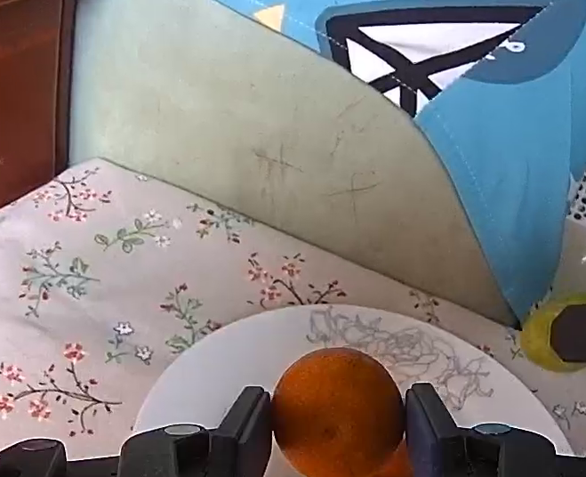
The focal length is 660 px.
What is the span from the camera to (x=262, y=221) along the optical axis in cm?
41.1

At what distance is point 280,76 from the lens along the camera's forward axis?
1.185 feet

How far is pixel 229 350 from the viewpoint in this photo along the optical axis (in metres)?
0.313

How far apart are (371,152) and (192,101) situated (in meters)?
0.114

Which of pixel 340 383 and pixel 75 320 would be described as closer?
pixel 340 383

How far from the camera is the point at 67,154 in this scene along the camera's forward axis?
1.445ft

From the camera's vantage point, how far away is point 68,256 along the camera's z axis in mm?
358

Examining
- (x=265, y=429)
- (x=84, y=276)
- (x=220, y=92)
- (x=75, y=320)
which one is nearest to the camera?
(x=265, y=429)

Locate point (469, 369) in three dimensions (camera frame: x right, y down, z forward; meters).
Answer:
(0.090, 0.067, 0.327)

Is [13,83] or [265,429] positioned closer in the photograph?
[265,429]

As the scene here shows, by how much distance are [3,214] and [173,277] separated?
115mm

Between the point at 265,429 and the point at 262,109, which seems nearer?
the point at 265,429

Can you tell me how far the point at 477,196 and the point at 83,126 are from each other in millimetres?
265

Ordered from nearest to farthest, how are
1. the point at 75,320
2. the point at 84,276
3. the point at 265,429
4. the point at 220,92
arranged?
the point at 265,429
the point at 75,320
the point at 84,276
the point at 220,92

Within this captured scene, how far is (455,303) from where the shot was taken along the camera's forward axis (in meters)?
0.381

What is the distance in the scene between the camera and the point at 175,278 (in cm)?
36.1

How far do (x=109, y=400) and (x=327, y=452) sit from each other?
0.180 metres

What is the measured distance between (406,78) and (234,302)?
0.487ft

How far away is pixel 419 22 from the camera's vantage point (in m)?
0.315

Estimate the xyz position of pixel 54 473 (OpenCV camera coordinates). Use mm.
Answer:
(-35, 34, 88)

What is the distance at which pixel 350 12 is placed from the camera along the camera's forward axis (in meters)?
0.326

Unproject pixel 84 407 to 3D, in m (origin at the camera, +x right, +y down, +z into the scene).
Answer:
(-0.096, 0.076, 0.285)

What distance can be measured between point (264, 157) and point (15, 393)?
0.195 metres
